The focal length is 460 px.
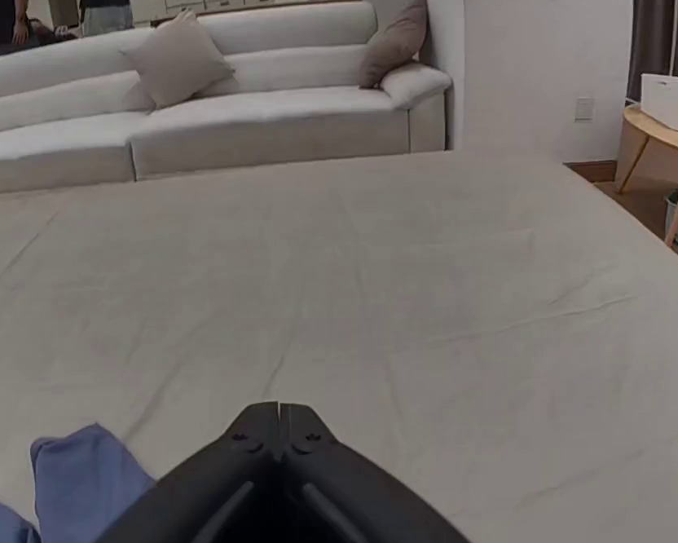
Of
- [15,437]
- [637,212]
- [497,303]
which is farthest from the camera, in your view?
[637,212]

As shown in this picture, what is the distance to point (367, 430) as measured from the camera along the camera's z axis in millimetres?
419

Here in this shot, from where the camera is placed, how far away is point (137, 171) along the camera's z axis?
1.799 meters

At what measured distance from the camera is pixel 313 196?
838mm

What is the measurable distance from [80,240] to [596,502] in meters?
0.811

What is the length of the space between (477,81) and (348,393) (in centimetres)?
153.3

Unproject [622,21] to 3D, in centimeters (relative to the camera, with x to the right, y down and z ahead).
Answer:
(122.6, -97.7, 153.3)

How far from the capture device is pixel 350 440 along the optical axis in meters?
0.409

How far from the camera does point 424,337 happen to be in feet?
1.692

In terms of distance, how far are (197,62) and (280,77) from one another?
16.32 inches

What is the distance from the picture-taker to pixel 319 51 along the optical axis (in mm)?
2129

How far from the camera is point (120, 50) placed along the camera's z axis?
203.8 cm

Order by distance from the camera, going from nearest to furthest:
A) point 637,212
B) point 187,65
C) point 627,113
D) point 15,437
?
point 15,437
point 627,113
point 637,212
point 187,65

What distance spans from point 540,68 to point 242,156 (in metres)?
1.264

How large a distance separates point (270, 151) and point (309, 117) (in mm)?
210

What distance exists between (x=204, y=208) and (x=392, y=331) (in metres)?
0.452

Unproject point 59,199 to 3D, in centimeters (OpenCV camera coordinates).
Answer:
(-61.8, -14.9, 89.2)

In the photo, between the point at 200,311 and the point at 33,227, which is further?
the point at 33,227

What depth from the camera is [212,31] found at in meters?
2.070

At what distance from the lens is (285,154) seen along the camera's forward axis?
182.5 centimetres

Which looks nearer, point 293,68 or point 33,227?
point 33,227

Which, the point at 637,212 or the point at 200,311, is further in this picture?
the point at 637,212

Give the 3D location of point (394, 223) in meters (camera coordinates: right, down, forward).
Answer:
(0.088, -0.075, 0.737)
